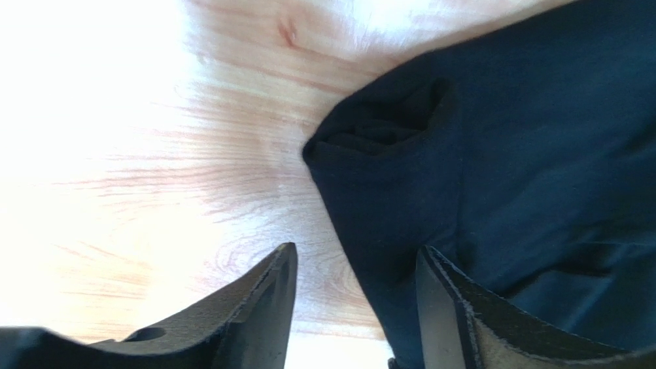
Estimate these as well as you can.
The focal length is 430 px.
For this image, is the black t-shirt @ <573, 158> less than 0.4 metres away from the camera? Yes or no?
Yes.

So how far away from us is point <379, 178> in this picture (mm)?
About 147 millimetres.

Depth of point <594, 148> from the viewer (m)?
About 0.173 metres.

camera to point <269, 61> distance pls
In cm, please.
About 13.3 centimetres.

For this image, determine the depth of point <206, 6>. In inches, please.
About 4.8 inches.

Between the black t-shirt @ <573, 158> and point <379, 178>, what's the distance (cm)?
About 9.2 centimetres.

